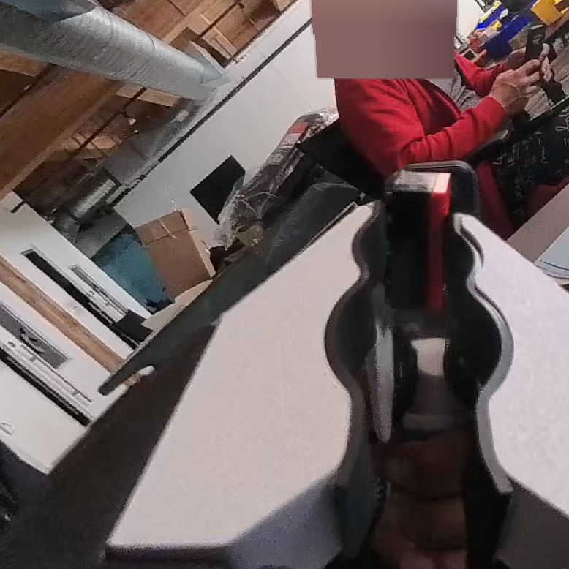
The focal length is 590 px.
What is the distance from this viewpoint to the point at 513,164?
4.121 feet

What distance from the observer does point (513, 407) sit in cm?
7.7

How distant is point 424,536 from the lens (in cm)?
22.7

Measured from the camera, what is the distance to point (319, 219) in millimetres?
1843

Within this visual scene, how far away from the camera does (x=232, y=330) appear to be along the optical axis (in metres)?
0.098

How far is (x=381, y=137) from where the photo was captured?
1.327m

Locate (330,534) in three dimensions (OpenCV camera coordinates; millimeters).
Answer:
(7, 30, 73)

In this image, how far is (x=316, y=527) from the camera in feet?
0.234

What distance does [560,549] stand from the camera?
0.204ft

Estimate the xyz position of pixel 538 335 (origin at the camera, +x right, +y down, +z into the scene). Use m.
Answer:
(0.041, 0.008, 0.088)

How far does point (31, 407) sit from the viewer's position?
5.127 metres

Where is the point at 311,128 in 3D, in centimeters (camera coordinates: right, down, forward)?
(10.1, -46.9, 178.3)
